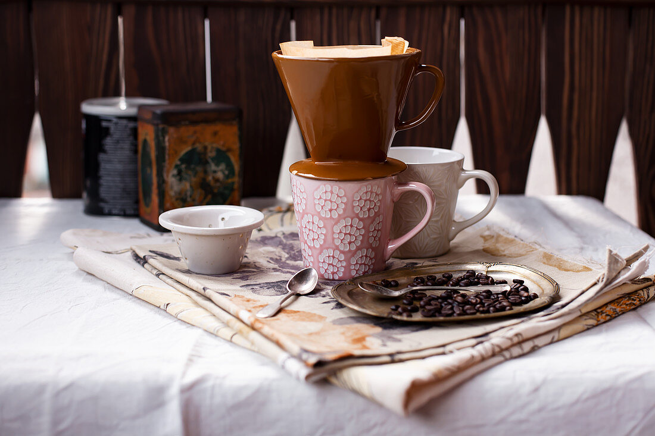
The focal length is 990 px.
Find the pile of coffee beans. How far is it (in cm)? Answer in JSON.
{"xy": [460, 298], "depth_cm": 68.9}
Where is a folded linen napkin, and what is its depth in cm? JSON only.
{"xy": [346, 329], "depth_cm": 65.9}
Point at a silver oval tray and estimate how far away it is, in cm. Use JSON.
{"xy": [408, 275], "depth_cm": 75.3}
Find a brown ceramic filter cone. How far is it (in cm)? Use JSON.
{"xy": [352, 110], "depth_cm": 73.6}
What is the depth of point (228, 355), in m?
0.647
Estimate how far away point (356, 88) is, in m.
0.725
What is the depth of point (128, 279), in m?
0.753
